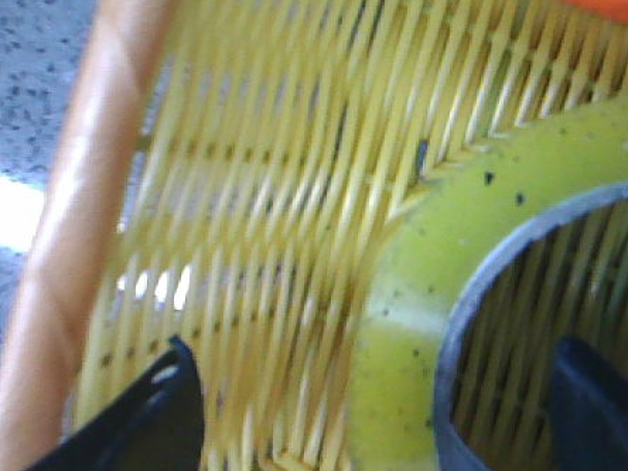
> In terms of distance from the camera, does pixel (88, 458) exceed pixel (227, 236)? Answer yes or no.
No
> What's the camera-distance offset of pixel (16, 176) beyond pixel (586, 150)? Spell it out.
Seven centimetres
> Check the photo: how much farther is pixel (589, 85) than pixel (54, 197)? Spell it out.
Four centimetres
> Camera-to-pixel (248, 447) range? Spell it out.
Seventeen centimetres
> how far between pixel (16, 176) and pixel (586, 150)
Spell it out.
Fifteen centimetres
